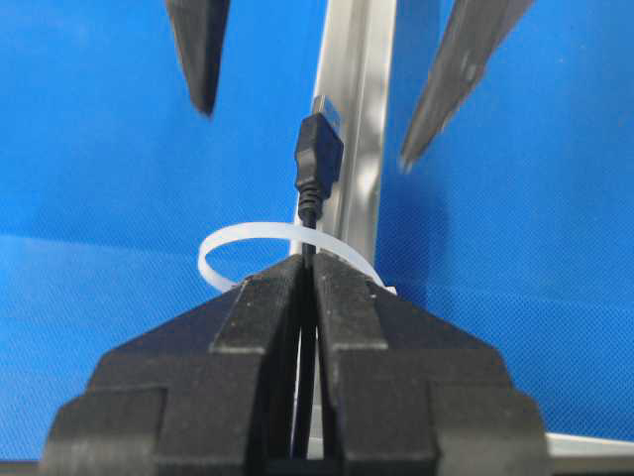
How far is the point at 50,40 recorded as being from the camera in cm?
30.3

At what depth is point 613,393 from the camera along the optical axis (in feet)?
0.736

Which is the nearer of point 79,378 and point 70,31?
point 79,378

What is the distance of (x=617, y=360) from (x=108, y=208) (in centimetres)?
20.2

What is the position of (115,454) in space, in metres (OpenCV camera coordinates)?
(-0.021, 0.022, 0.068)

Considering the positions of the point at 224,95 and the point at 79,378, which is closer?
the point at 79,378

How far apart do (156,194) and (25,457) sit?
10.9 cm

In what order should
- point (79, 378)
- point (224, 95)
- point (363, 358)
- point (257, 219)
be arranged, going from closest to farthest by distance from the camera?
point (363, 358)
point (79, 378)
point (257, 219)
point (224, 95)

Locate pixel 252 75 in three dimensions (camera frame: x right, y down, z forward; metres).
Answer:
(-0.028, -0.078, 0.291)

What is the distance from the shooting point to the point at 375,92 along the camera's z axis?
252mm

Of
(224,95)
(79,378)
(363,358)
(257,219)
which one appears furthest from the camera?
(224,95)

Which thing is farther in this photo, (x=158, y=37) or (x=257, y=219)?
(x=158, y=37)

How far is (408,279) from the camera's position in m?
0.245

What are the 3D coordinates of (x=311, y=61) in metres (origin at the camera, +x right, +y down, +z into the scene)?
(-0.001, -0.085, 0.294)

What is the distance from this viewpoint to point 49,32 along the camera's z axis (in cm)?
30.5

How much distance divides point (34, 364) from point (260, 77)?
0.502ft

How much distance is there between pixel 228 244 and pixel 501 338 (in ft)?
0.358

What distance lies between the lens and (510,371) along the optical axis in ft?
0.748

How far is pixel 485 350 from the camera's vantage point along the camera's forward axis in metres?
0.087

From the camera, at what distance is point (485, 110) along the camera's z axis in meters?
0.282

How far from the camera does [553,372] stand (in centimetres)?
22.8

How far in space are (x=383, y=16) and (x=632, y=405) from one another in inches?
7.03
